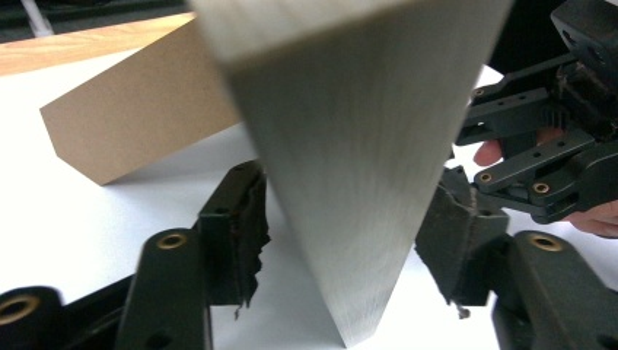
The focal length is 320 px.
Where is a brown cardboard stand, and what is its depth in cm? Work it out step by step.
Location: (137, 115)
Edge pixels: (115, 65), (157, 158)
Span in pixels = √((157 - 115)² + (158 - 65)²) = 102 px
Physical span ≈ 5.4 cm
Distance = focal length × physical span / span in pixels = 320 × 5.4 / 102 = 16.9 cm
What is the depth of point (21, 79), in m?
0.28
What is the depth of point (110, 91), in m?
0.17
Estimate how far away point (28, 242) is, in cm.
19.5
